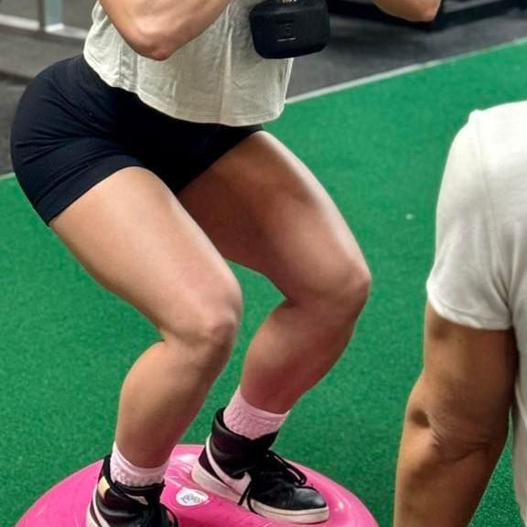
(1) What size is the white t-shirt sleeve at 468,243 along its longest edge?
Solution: 0.22 m
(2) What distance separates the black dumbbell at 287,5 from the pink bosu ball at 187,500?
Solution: 0.84 m
